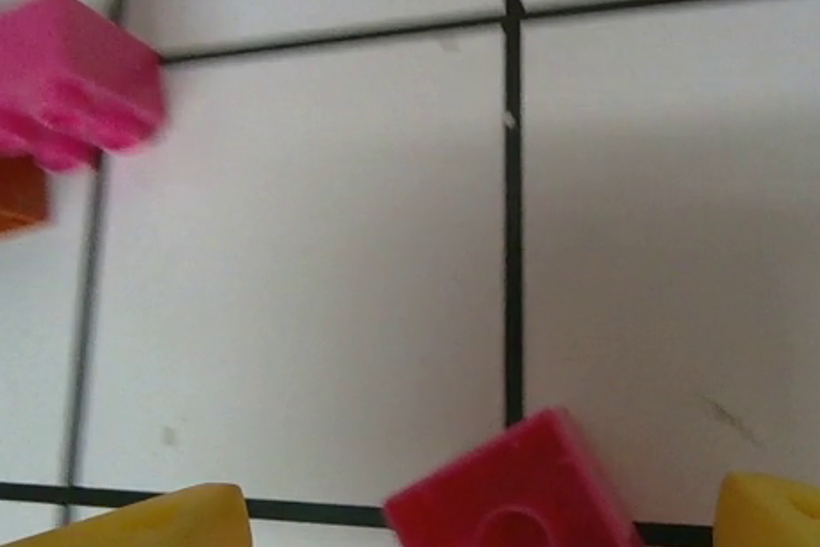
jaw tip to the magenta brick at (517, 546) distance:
2.6 cm
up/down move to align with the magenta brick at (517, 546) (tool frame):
2.1 cm down
